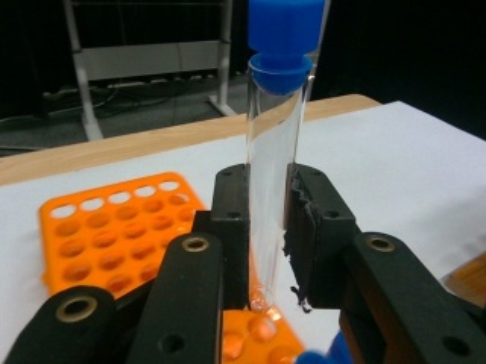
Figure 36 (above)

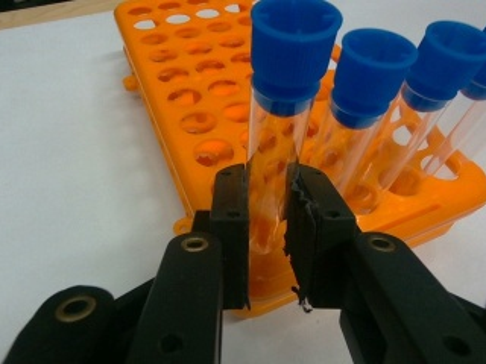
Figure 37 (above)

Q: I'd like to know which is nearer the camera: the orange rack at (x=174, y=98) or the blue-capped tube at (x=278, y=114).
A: the blue-capped tube
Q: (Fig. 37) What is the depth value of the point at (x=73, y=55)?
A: 29.2 centimetres
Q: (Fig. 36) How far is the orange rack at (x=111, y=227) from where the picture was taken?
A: 25.5 centimetres
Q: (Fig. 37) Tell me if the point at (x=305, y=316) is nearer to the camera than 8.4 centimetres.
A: no
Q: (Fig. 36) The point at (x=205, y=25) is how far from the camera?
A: 209.7 centimetres
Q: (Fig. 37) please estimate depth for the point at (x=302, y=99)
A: 5.9 centimetres
